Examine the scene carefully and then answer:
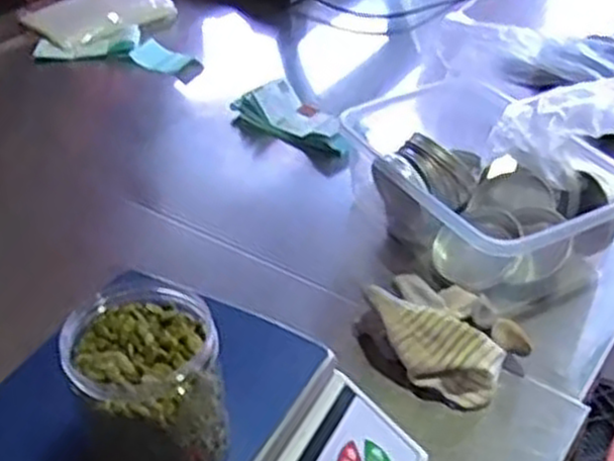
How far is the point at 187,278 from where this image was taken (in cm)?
84.4

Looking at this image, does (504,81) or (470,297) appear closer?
(470,297)

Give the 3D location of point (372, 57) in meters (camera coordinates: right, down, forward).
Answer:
(0.111, -0.295, 1.347)

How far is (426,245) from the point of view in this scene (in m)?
0.799

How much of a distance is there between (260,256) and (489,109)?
0.350 m

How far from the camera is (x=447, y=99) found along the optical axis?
973mm

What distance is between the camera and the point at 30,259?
93.4cm

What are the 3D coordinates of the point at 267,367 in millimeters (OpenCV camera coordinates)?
(-27, 94, 540)

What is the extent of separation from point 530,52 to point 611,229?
0.372m

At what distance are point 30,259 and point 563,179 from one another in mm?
606

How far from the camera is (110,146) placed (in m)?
1.033

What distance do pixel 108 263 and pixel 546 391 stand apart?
1.570 feet

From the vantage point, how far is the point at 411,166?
77.2 cm

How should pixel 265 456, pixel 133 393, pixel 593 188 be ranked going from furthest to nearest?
pixel 593 188 > pixel 265 456 > pixel 133 393

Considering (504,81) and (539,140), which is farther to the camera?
(504,81)

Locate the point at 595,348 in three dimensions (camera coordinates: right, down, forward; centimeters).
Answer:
(26.8, 11.0, 73.4)

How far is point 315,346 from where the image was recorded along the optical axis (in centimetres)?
56.1

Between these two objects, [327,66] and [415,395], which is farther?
[327,66]

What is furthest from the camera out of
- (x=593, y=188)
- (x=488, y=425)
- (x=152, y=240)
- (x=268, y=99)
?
(x=268, y=99)

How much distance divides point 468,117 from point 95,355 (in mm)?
653

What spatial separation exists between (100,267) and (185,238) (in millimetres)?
105

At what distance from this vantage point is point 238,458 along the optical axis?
0.483 meters

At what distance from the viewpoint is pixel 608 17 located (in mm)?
1504
